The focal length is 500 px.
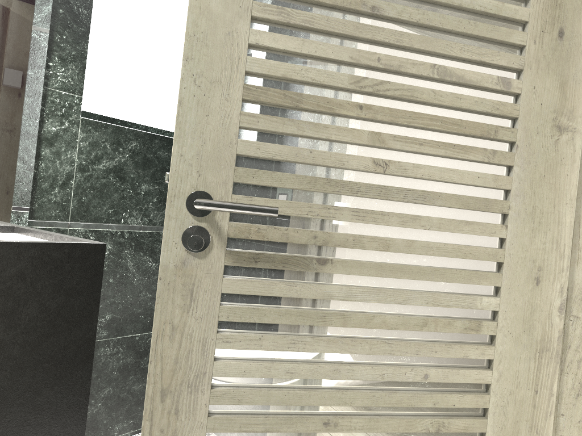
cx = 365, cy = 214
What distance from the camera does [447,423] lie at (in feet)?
4.29

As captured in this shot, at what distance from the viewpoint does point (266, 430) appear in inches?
47.0

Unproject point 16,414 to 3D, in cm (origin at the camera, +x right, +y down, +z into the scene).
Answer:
(-106, 61, 151)

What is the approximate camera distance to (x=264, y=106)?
3.94ft

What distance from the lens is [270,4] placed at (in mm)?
1180

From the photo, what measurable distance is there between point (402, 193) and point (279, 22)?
513 millimetres

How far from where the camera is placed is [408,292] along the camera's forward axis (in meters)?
1.27

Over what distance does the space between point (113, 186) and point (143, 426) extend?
1.52m

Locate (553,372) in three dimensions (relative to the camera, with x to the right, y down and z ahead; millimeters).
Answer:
(523, 439, 1381)

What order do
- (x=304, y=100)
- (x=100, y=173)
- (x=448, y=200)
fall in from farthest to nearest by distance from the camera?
(x=100, y=173) > (x=448, y=200) > (x=304, y=100)

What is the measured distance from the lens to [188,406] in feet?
3.77

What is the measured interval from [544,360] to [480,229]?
16.4 inches

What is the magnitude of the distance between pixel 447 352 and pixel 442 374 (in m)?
0.06

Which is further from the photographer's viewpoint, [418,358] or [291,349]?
[418,358]

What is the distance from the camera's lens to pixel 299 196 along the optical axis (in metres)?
1.22

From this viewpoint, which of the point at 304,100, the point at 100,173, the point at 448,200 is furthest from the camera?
the point at 100,173

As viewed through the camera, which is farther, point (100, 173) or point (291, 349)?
point (100, 173)

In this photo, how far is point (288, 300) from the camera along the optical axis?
122 centimetres

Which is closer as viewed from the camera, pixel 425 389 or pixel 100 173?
pixel 425 389

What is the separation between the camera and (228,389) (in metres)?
1.17

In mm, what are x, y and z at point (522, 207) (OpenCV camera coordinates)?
(427, -18, 1349)

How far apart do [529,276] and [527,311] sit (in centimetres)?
10

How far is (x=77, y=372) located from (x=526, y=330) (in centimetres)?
144
